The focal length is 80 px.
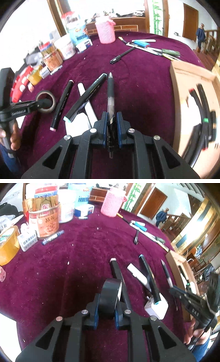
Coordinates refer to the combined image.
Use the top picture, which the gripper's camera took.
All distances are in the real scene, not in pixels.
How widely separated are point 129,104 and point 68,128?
12.6 centimetres

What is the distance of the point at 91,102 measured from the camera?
18.4 centimetres

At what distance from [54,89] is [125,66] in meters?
0.243

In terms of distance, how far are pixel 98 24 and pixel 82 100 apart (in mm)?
346

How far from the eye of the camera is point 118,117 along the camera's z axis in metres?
0.106

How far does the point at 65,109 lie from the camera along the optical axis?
183mm

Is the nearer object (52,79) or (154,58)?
(154,58)

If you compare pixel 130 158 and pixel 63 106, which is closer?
pixel 130 158

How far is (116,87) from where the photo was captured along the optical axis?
195 millimetres

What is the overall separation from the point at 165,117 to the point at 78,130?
0.526 ft

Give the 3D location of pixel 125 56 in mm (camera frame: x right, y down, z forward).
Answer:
(51, -127, 271)

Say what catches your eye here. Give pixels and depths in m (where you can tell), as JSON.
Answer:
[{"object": "teal-capped marker", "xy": [85, 97], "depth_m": 0.163}, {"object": "wooden box", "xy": [177, 82], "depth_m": 0.127}, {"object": "clear-barrelled black pen", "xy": [110, 104]}, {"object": "white pen", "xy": [88, 104], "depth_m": 0.166}, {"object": "pink-capped marker", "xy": [61, 106], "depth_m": 0.181}, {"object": "pink knitted holder", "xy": [105, 31], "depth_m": 0.312}]

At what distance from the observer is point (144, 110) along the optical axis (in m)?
0.151

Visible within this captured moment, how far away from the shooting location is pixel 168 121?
4.95 inches

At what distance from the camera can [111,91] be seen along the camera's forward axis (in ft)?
0.463

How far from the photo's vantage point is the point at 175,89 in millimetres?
141

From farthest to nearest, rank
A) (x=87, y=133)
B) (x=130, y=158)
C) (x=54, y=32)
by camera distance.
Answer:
(x=54, y=32) → (x=130, y=158) → (x=87, y=133)

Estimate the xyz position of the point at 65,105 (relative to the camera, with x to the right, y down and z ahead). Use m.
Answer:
(-0.114, 0.031, 0.191)
